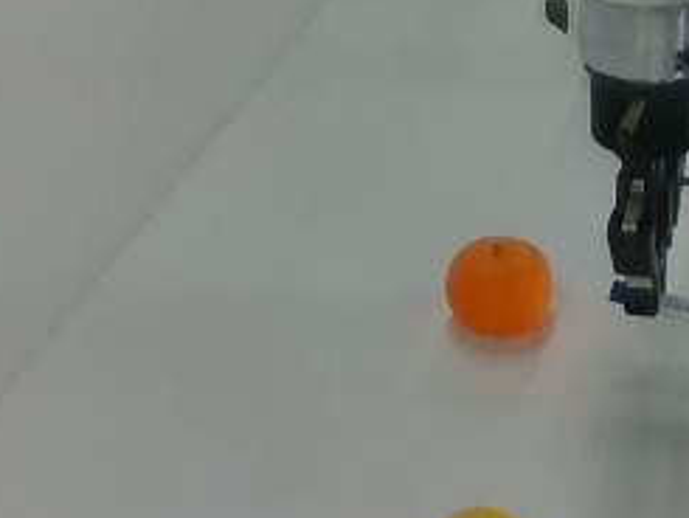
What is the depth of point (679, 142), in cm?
103.8
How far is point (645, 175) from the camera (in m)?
1.049
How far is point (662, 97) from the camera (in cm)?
102.0
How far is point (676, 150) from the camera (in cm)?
104.1
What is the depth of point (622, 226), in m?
1.046
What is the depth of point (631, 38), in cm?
99.8
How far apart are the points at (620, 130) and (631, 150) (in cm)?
1.4
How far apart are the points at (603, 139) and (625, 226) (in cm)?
5.7
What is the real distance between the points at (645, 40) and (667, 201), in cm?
12.0
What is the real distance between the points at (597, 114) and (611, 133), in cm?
1.6
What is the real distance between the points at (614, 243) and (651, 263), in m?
0.029
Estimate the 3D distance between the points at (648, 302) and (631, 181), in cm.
9.8
